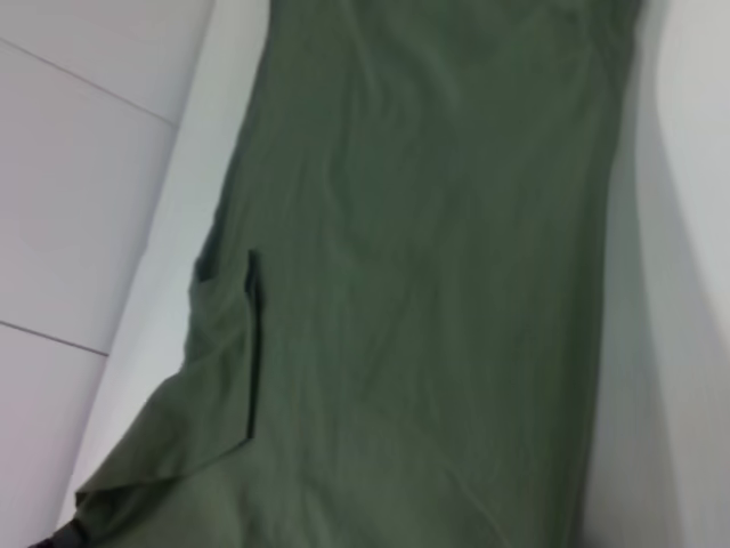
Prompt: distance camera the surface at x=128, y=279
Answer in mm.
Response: Around 1008 mm

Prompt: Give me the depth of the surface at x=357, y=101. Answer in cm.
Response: Around 52.1 cm

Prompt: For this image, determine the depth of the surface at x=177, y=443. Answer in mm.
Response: Around 559 mm

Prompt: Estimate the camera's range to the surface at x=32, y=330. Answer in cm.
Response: Around 91.7 cm

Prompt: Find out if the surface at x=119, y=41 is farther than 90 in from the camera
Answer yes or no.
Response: No

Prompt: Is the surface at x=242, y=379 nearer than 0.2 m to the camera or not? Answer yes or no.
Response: No

